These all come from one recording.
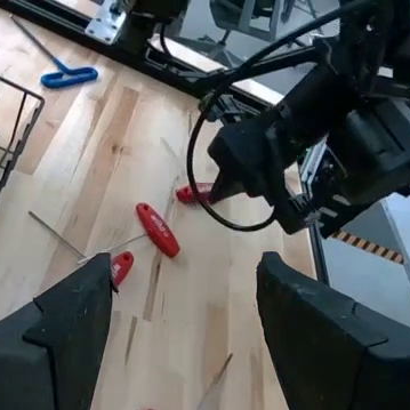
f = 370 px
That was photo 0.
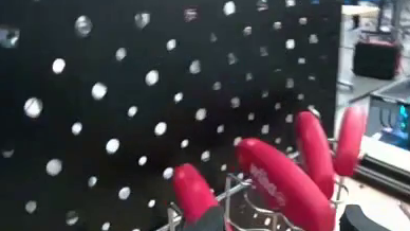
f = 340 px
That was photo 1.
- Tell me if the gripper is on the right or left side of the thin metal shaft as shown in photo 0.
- Right.
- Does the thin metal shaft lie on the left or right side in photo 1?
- Right.
